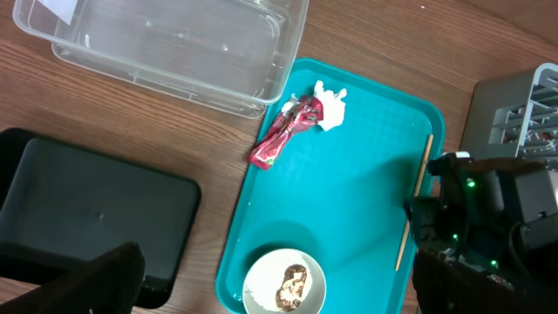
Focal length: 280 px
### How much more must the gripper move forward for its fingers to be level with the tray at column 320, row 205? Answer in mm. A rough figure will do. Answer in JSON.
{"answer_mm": 310}

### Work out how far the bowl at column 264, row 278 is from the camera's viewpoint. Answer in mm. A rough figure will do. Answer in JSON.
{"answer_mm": 427}

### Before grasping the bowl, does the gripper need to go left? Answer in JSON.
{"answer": true}

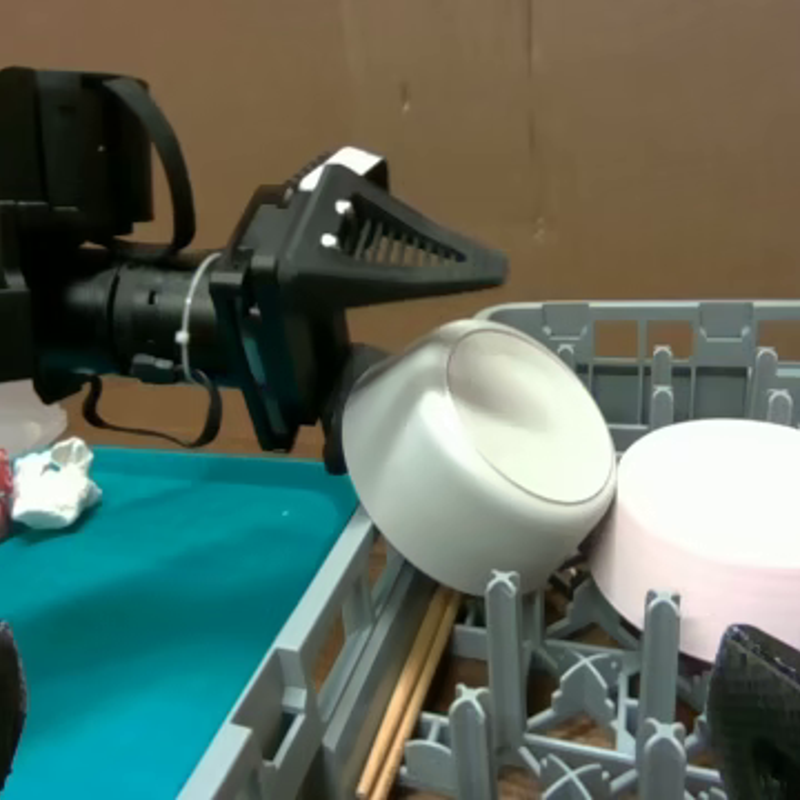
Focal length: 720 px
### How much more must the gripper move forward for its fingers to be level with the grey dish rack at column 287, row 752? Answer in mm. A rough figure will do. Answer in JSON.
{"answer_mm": 75}

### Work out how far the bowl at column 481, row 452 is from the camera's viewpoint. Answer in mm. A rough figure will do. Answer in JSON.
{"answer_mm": 266}

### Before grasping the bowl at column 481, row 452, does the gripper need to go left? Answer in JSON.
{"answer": false}

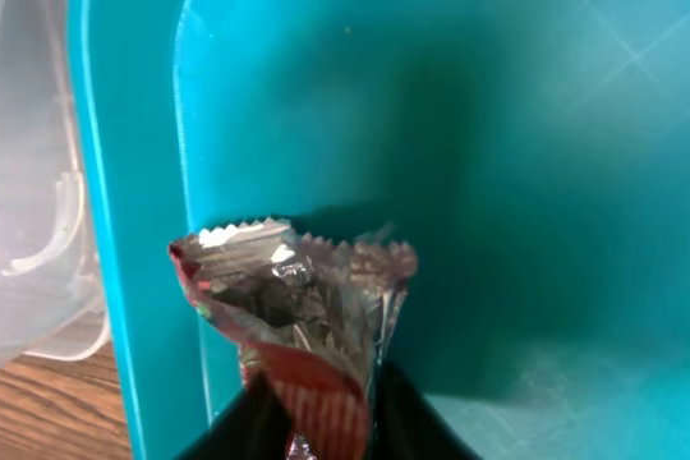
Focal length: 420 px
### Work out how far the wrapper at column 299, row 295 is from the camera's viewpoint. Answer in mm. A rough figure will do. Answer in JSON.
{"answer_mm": 86}

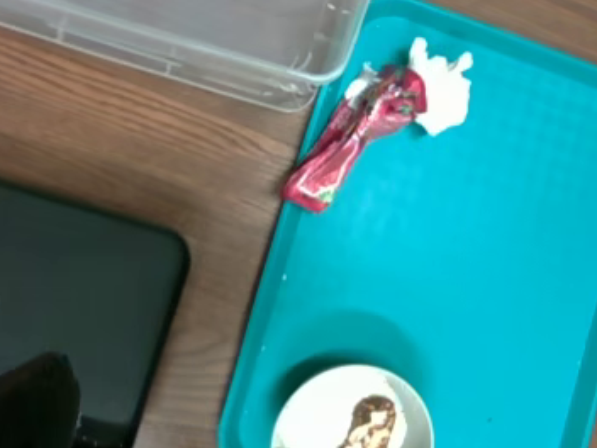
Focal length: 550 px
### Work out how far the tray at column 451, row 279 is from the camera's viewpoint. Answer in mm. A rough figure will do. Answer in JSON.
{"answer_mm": 466}

